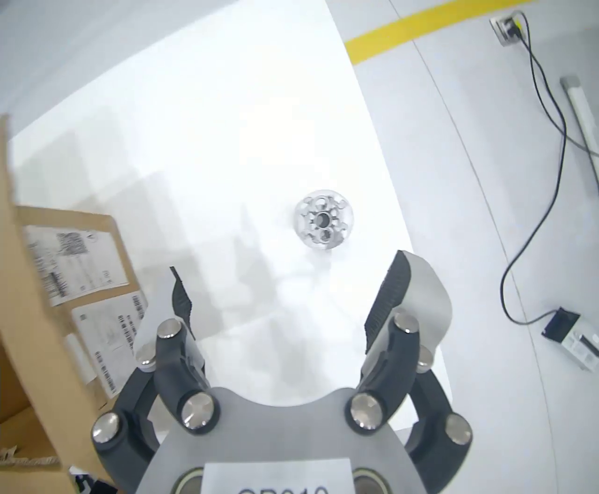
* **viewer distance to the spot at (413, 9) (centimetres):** 77.9
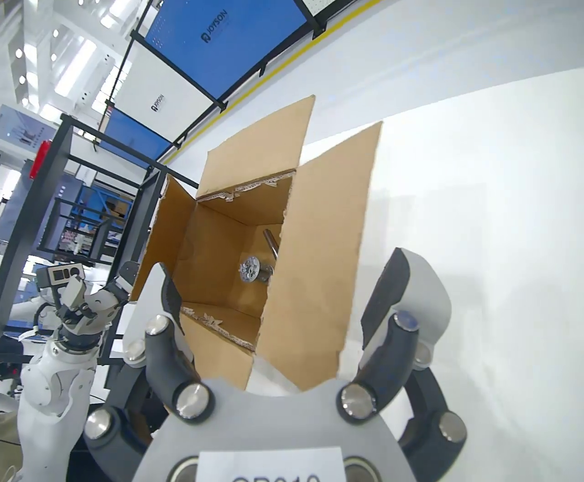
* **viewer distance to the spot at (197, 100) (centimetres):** 244.1
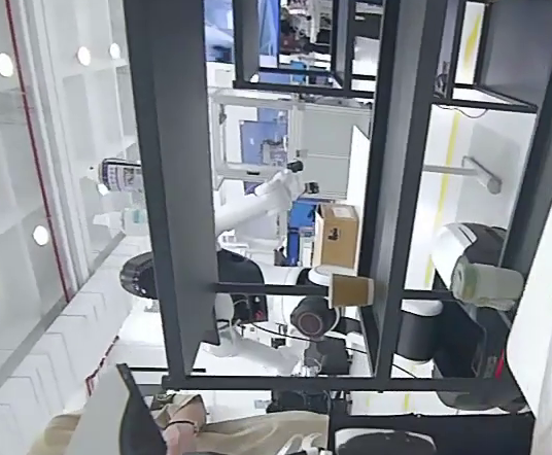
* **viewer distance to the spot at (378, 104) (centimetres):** 87.6
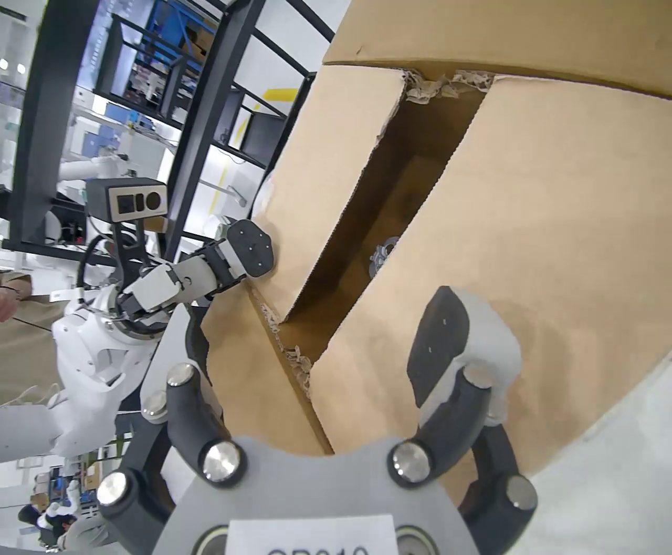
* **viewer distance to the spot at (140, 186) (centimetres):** 23.2
